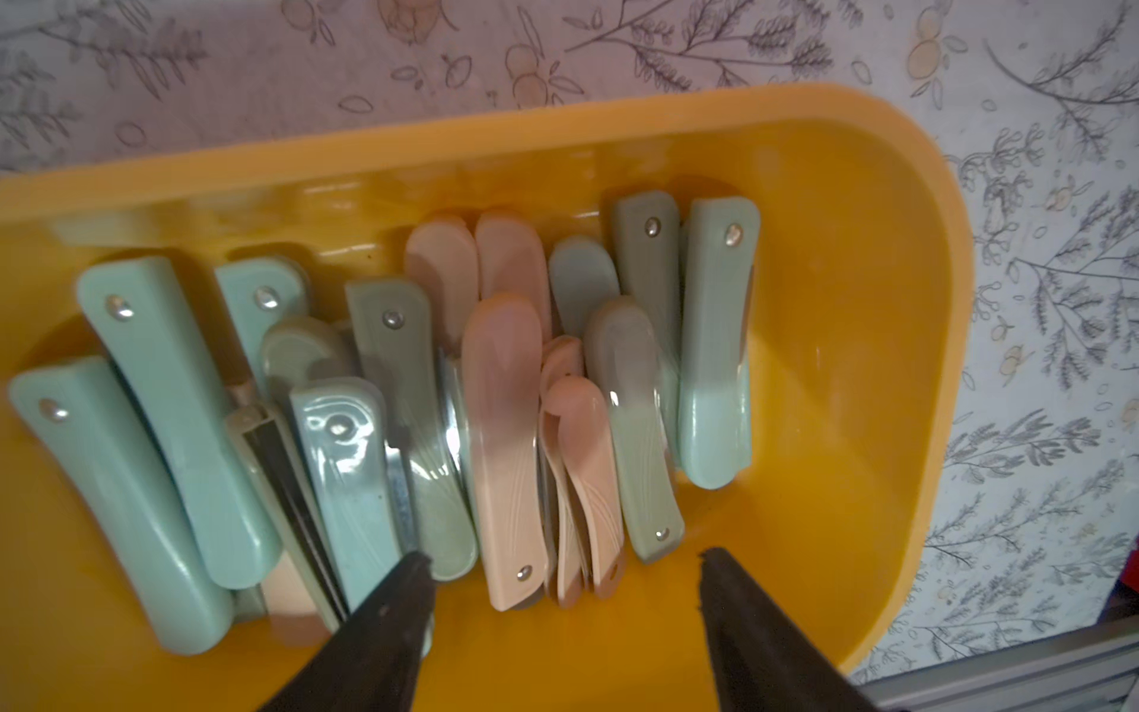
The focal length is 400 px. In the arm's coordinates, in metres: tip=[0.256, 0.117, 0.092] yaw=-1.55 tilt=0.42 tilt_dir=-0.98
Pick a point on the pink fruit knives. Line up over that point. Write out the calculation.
Pink fruit knives: pixel (502, 432)
Going straight down, the gripper lands at: (523, 490)
Error right in the image ≈ -0.007 m
Error up in the image ≈ 0.020 m
Image right, in the arm's axes = (cos(yaw), sin(yaw)) = (cos(-1.55), sin(-1.55)) = (0.021, -1.000)
Image up, in the arm's axes = (-sin(yaw), cos(yaw)) = (1.000, 0.021)
Move = error right × image right + error up × image up = -0.007 × (0.021, -1.000) + 0.020 × (1.000, 0.021) = (0.020, 0.007) m
Target = tip + move = (0.256, 0.117) + (0.020, 0.007) = (0.276, 0.124) m
Length of the move = √(0.020² + 0.007²) = 0.021 m
Lined up before moving (within 0.02 m)? 0.021 ≥ 0.02, so no
